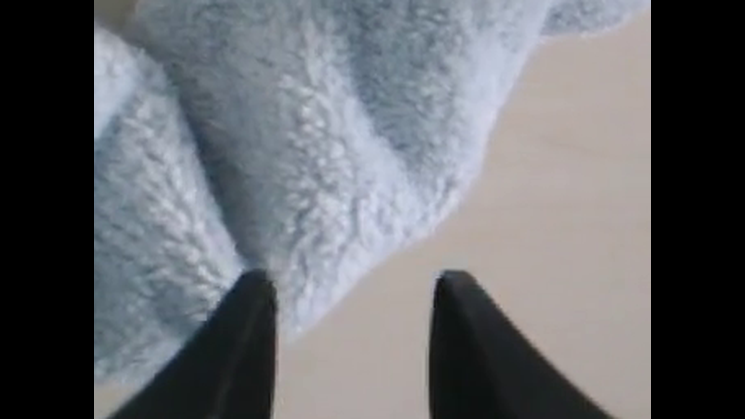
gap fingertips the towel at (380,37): 6.0 cm.
